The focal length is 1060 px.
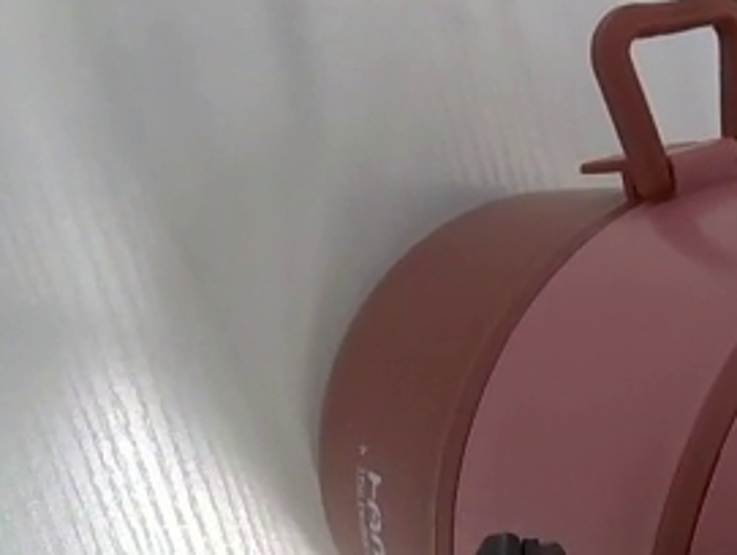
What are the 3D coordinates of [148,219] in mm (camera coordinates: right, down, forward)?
(-53, -13, 278)

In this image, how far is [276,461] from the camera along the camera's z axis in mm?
294

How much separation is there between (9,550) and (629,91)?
183mm

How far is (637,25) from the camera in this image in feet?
0.735

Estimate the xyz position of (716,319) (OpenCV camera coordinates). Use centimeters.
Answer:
(5.6, 0.6, 16.6)

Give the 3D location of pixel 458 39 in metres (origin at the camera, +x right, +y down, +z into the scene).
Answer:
(0.026, -0.066, 0.308)

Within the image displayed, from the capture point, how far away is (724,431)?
150mm

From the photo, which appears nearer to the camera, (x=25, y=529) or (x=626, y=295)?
(x=626, y=295)

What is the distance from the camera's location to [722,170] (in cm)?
22.0

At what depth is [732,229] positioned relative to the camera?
0.189 m

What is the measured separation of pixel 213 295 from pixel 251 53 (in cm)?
6.2

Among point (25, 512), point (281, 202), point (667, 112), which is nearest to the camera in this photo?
point (25, 512)

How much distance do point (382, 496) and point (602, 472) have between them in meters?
0.082

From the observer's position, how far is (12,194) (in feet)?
0.872

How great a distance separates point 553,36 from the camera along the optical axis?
1.048 ft

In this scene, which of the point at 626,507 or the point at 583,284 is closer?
the point at 626,507

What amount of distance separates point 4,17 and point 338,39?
0.080 meters

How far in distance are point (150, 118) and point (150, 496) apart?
0.095m

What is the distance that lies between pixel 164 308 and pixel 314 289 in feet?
0.130

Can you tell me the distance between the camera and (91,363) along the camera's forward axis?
0.899 feet

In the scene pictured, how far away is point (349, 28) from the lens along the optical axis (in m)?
0.295

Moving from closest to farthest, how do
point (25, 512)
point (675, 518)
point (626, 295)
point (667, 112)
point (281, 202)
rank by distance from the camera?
point (675, 518)
point (626, 295)
point (25, 512)
point (281, 202)
point (667, 112)

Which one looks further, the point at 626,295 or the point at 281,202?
the point at 281,202
